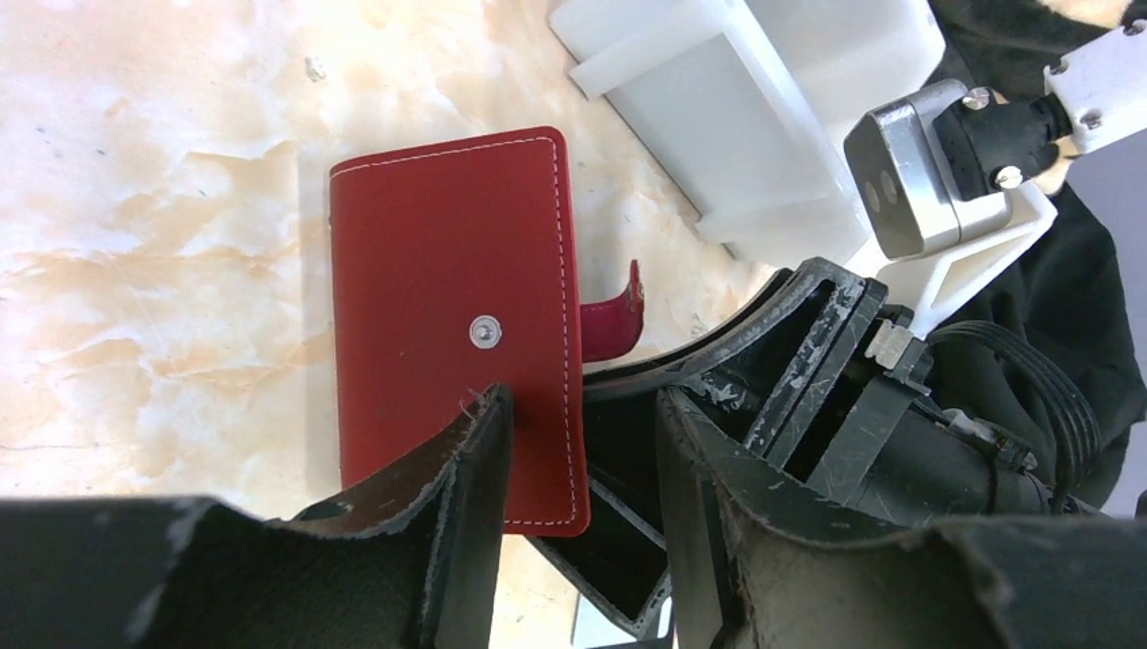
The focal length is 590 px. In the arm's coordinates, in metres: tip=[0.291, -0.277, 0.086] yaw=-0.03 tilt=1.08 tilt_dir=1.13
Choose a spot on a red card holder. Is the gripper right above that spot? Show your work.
Red card holder: pixel (452, 229)
Going straight down, the gripper lands at: (580, 400)
Gap right in the picture ≈ -0.028 m
Gap up in the picture ≈ 0.044 m
Picture right, in the arm's axes = (cos(yaw), sin(yaw)) = (cos(-0.03), sin(-0.03)) = (1.000, -0.030)
Picture up, in the arm's axes = (-sin(yaw), cos(yaw)) = (0.030, 1.000)
Move = gap right * picture right + gap up * picture up = -0.028 * (1.000, -0.030) + 0.044 * (0.030, 1.000) = (-0.027, 0.045) m
New position = tip + move = (0.291, -0.277) + (-0.027, 0.045) = (0.264, -0.232) m
Distance to move = sqrt((-0.027)^2 + 0.045^2) = 0.052 m
Lined up (within 0.02 m)? 0.052 >= 0.02, so no
